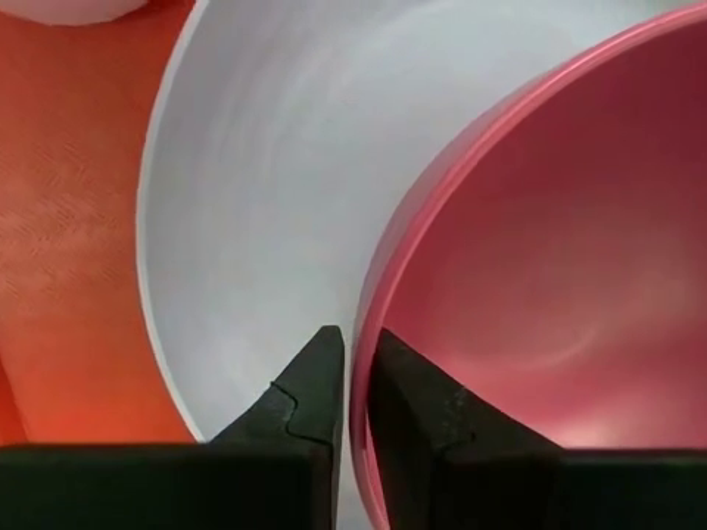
Operator: How far from the camera would you say point (536, 389) is? [cm] Number only.
Robot: 14.1
Operator: What is the distance between the camera and point (613, 28)? [cm] Number only.
Robot: 16.7
Operator: nearer the camera? point (642, 87) or point (570, 259)
Robot: point (642, 87)
Operator: Camera-to-point (569, 362) range? [cm] Number only.
Robot: 14.2
Operator: Give the 3D distance separating point (606, 309) and point (536, 389). [cm] Number only.
Robot: 3.0
